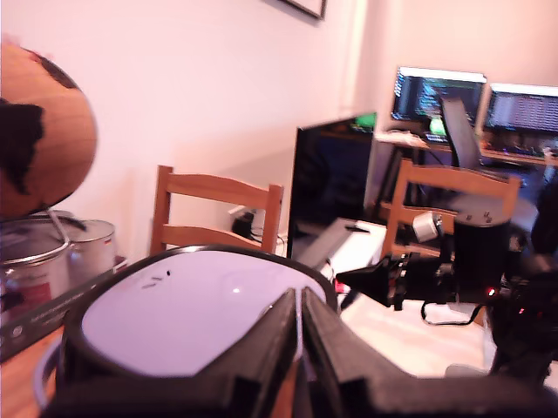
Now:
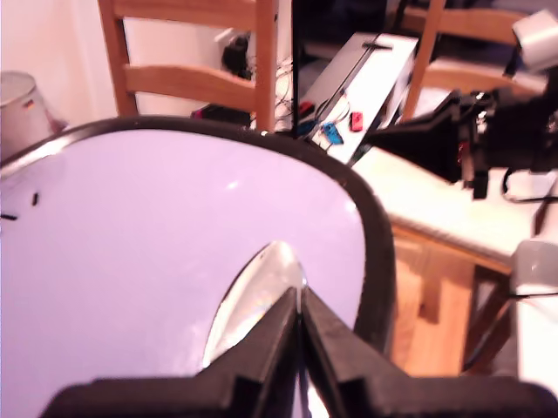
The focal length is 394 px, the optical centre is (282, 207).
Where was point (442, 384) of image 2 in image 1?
on the gripper
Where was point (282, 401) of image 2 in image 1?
on the gripper
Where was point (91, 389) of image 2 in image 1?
on the gripper
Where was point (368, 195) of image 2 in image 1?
[326, 285]
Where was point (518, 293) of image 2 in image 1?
hidden
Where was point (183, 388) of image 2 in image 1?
on the gripper
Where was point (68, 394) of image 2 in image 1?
on the gripper
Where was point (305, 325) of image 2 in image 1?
on the gripper
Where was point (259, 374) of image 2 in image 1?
on the gripper
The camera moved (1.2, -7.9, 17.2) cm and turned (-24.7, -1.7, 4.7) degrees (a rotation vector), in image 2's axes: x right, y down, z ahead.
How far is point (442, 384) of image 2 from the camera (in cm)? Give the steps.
Match in image 1: it moves with the camera, so can't triangulate
Estimated depth ≈ 5.5 cm
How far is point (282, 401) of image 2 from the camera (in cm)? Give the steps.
Match in image 1: it moves with the camera, so can't triangulate
Estimated depth ≈ 9.5 cm
